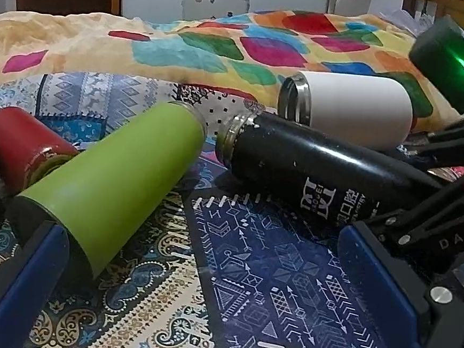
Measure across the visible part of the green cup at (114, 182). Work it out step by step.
Real span ≈ 5.9 cm
Opposite edges: (83, 151), (148, 216)
Span in pixels = √((148 - 83)² + (216 - 151)²) = 92 px
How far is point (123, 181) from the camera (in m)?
0.19
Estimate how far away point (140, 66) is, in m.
0.55
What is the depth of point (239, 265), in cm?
20.0
